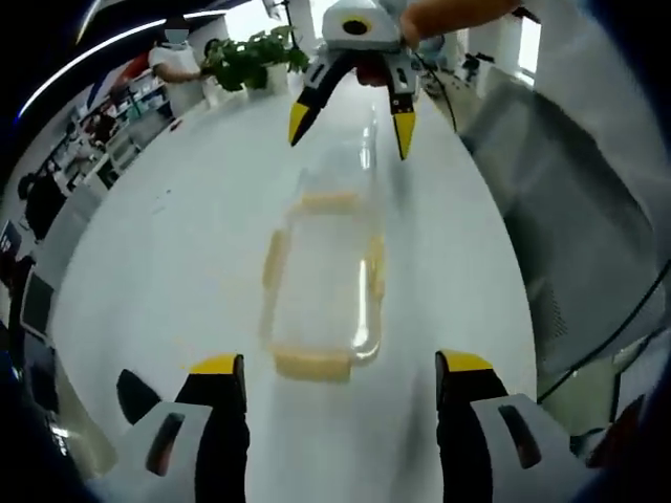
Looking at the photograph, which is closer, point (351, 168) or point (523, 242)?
point (523, 242)

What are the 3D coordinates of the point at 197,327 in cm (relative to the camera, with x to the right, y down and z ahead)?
(-15.8, 8.2, 19.8)

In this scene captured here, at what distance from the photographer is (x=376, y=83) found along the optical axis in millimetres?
220

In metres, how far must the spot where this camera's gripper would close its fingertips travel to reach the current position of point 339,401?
0.080

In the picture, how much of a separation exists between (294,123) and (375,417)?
0.294 metres

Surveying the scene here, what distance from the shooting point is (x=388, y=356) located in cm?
17.3

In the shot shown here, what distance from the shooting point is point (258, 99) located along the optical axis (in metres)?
0.619

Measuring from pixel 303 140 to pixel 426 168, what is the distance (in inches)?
8.95

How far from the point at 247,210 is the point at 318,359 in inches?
8.53

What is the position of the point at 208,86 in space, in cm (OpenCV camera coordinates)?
(-57.5, -71.9, 62.5)

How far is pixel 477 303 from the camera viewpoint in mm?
189

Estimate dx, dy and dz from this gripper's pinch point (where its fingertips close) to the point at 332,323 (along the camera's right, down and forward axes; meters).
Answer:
(-0.005, 0.013, 0.070)

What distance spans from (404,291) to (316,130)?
0.361 m

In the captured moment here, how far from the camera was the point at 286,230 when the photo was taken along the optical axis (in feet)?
0.847

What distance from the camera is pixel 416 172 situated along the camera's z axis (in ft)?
0.979

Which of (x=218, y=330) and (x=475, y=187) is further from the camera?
(x=475, y=187)

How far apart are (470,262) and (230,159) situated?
1.452 ft

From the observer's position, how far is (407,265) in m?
0.220

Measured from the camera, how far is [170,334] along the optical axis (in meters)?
0.193

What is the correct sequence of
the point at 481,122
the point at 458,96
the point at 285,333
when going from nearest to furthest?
the point at 285,333, the point at 481,122, the point at 458,96

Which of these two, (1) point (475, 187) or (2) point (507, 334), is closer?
(2) point (507, 334)

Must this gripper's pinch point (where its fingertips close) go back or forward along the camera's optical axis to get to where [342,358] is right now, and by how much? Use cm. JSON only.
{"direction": "forward", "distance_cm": 5.2}

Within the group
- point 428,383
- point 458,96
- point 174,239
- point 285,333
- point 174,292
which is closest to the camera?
point 428,383

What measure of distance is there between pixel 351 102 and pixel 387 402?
0.613 m

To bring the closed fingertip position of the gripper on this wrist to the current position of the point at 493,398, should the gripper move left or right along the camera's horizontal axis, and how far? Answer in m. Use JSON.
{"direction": "right", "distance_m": 0.059}

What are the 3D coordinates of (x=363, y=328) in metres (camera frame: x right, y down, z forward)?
(0.020, 0.067, 0.189)

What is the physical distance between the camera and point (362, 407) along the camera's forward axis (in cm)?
15.1
